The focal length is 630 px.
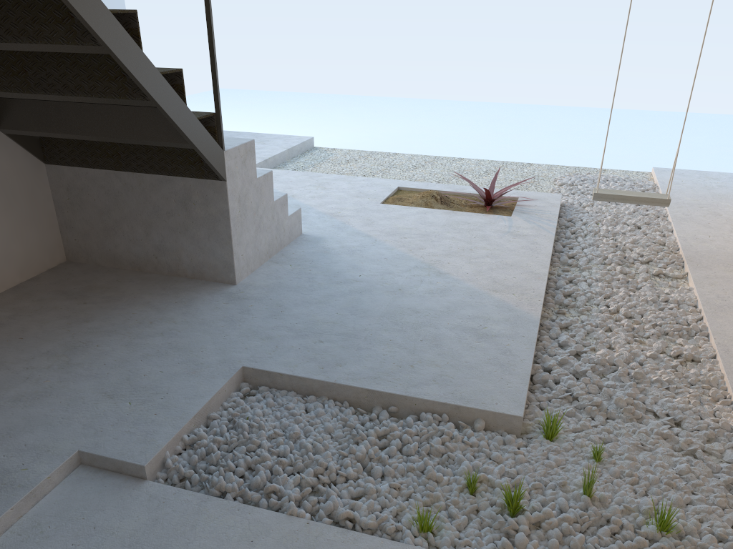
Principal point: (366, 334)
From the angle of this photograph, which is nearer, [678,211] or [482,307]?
[482,307]

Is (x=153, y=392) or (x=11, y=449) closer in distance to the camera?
(x=11, y=449)

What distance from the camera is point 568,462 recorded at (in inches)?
90.6

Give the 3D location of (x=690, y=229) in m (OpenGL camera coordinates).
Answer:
(2.39, 0.78, -4.66)

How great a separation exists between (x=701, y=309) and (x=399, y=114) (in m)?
11.4

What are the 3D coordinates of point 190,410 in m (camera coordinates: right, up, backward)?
(-0.68, -0.30, -2.44)

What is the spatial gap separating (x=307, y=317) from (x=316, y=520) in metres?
1.31

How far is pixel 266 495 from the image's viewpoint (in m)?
2.14

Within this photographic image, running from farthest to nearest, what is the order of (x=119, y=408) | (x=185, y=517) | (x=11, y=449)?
(x=119, y=408), (x=11, y=449), (x=185, y=517)

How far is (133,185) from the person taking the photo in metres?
3.43

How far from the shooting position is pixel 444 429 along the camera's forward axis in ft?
7.94

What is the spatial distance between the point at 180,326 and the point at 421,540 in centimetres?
168

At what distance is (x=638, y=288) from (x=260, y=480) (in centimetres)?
269

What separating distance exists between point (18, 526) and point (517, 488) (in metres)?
1.62

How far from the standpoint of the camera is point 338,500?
6.88 ft

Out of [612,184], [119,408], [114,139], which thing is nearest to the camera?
[119,408]

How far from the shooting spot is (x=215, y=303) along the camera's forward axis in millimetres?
3300

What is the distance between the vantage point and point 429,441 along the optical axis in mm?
2412

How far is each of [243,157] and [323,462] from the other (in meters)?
1.88

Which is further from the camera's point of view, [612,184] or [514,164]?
[514,164]

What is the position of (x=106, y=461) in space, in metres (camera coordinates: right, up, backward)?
(-0.90, -0.44, -2.19)

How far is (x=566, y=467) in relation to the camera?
228 centimetres

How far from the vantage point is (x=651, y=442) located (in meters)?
2.41
